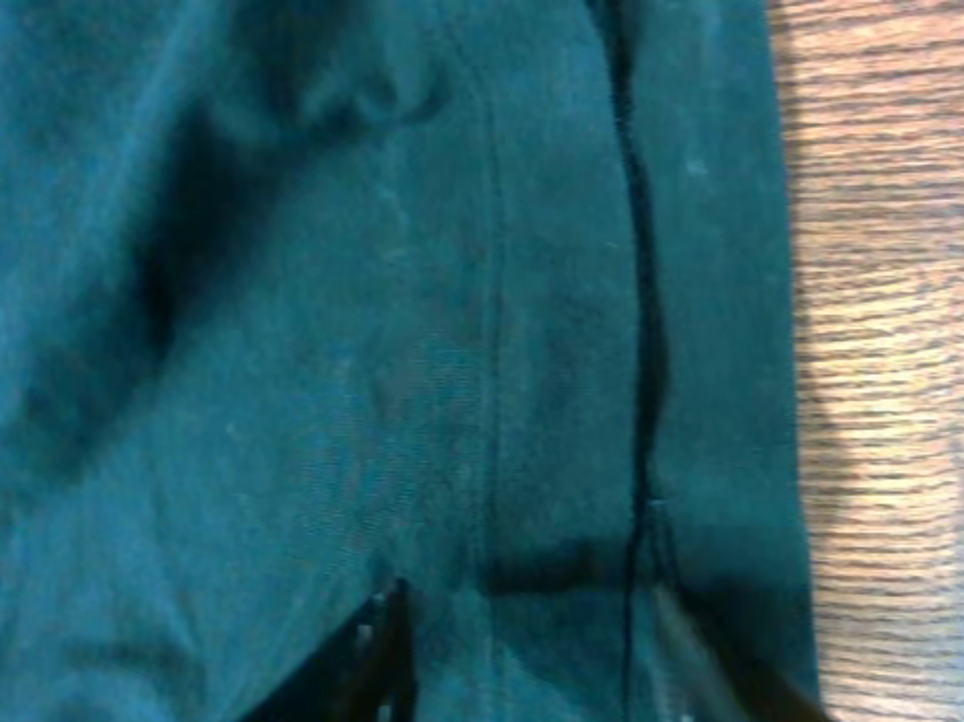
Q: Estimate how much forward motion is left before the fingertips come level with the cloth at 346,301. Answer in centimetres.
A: Looks like 3.8 cm.
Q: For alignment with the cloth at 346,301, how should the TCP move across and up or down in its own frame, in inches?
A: Move 1.4 in to the left and 1.3 in up.
